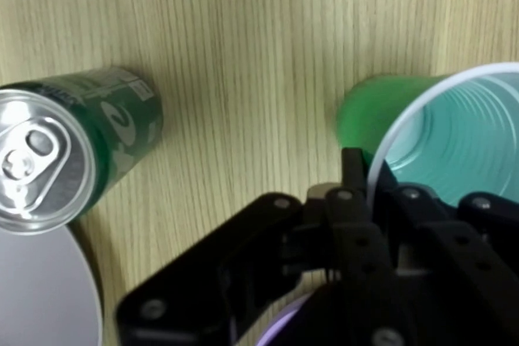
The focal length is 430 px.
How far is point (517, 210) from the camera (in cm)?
11.6
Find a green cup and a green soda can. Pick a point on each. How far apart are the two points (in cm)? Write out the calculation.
Green cup: pixel (499, 129), depth ~ 18.9 cm
Green soda can: pixel (48, 136), depth ~ 15.1 cm
Offset across the image ~ 17.8 cm
Depth offset = 18.9 - 15.1 = 3.8 cm
Distance = sqrt(offset across the image**2 + depth offset**2) = sqrt(17.8**2 + 3.8**2) = 18.2 cm
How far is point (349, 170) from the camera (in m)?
0.147
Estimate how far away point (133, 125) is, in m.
0.199
